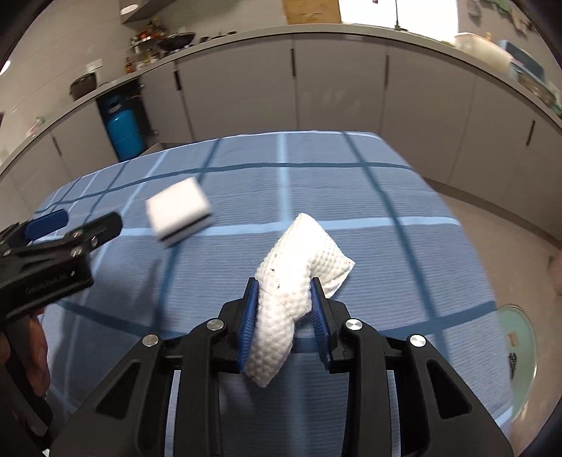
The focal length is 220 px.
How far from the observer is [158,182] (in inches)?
10.34

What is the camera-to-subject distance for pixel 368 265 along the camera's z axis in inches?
6.28

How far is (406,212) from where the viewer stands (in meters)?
0.193

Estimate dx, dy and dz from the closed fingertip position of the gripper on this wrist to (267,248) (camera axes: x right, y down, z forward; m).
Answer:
(-0.013, -0.022, 0.048)

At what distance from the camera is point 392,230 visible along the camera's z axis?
180mm

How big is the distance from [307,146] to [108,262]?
0.294 m

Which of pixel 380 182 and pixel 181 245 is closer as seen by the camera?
pixel 181 245

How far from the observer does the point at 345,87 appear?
31.27 inches

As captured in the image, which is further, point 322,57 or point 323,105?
point 323,105

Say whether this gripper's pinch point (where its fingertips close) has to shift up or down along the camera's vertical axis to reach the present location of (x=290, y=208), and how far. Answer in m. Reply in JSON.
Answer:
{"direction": "up", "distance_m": 0.058}

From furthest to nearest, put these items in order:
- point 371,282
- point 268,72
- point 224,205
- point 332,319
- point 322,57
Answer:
point 268,72 > point 322,57 > point 224,205 > point 371,282 > point 332,319

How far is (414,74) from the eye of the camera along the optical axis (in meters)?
0.600

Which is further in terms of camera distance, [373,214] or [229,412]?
[373,214]

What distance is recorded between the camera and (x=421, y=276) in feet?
0.478

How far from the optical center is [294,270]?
110 mm

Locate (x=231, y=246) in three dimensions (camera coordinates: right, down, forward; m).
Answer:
(-0.042, 0.013, 0.181)

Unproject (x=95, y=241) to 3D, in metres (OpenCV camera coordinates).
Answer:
(-0.102, 0.006, 0.087)

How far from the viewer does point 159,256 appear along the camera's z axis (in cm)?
17.7

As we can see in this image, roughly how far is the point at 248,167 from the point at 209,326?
8.70 inches

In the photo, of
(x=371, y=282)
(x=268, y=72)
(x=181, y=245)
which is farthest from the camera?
(x=268, y=72)

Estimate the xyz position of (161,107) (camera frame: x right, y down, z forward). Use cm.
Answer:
(-90.8, -93.2, 126.4)

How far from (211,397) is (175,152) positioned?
0.370 m

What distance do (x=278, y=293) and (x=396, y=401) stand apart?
0.333ft

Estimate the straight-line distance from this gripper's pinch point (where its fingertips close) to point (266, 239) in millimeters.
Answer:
63

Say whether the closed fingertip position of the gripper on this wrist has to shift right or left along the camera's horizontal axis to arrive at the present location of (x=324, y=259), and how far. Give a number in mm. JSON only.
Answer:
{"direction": "right", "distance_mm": 24}

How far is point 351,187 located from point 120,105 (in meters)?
1.947

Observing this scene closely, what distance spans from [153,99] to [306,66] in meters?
1.208
